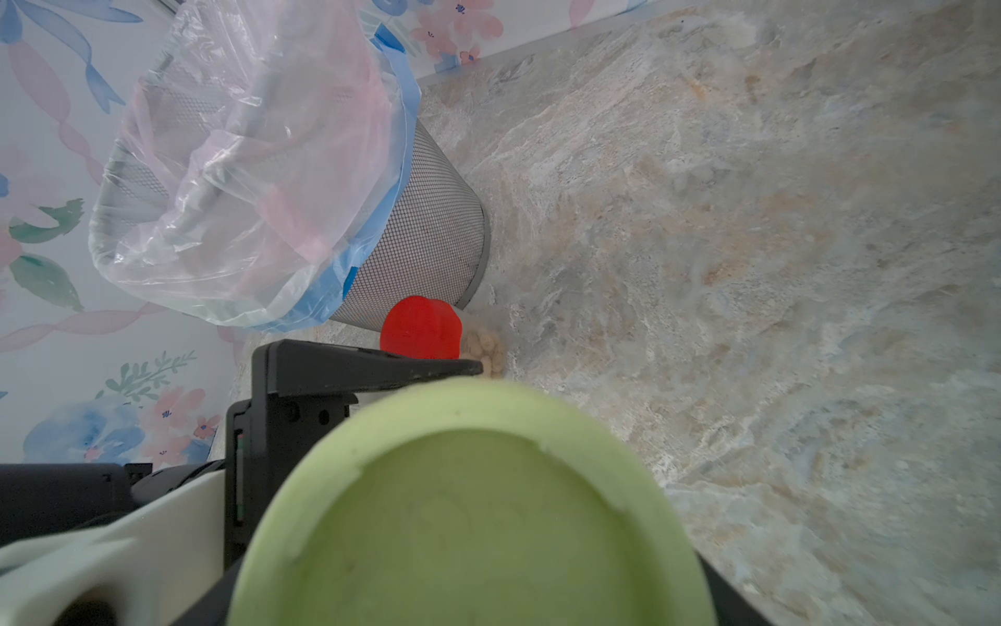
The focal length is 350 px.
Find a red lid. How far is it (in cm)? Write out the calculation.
Location: (422, 327)
Opposite edges: (383, 323), (461, 331)
Apparent size = sqrt((461 - 383)^2 + (331 - 323)^2) = 78 px
True size: about 6.9 cm
Depth = focal length * true size / apparent size = 350 * 6.9 / 78 = 31.0 cm
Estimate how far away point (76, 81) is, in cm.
52.3
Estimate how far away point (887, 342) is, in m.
0.243
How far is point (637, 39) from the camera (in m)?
0.404
